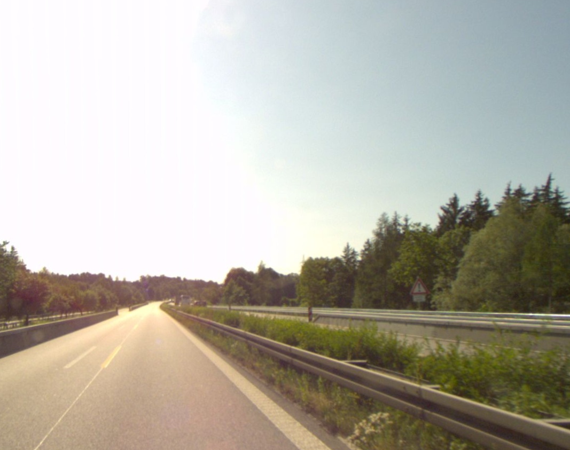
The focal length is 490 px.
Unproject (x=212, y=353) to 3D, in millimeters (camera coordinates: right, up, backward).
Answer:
(-2241, -3865, -14407)

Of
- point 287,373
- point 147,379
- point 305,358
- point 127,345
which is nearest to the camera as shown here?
point 305,358

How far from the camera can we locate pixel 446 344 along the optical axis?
782 inches

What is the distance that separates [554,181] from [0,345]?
83.9m

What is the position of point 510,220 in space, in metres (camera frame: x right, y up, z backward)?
(20.32, -0.16, -55.22)

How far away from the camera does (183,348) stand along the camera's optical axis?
15.9 metres

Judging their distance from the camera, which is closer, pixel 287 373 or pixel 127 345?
pixel 287 373

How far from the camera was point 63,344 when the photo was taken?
1823cm

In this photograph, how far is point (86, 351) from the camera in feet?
50.6

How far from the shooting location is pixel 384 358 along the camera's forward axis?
7474mm

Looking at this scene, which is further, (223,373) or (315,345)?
(223,373)

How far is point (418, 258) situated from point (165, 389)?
121 ft

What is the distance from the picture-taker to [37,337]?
1728cm

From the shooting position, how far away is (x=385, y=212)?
5048 cm

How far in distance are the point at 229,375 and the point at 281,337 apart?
1374mm

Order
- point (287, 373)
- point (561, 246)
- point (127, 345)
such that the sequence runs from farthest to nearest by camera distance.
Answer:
1. point (561, 246)
2. point (127, 345)
3. point (287, 373)

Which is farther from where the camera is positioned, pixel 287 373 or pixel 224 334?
pixel 224 334

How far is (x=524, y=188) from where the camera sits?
83568 mm

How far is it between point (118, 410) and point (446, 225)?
262 feet

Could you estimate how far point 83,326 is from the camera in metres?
29.3

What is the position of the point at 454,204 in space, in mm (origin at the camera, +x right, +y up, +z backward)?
(23284, 2311, -83513)

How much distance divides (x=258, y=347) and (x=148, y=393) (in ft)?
11.2

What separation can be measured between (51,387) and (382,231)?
43259 millimetres
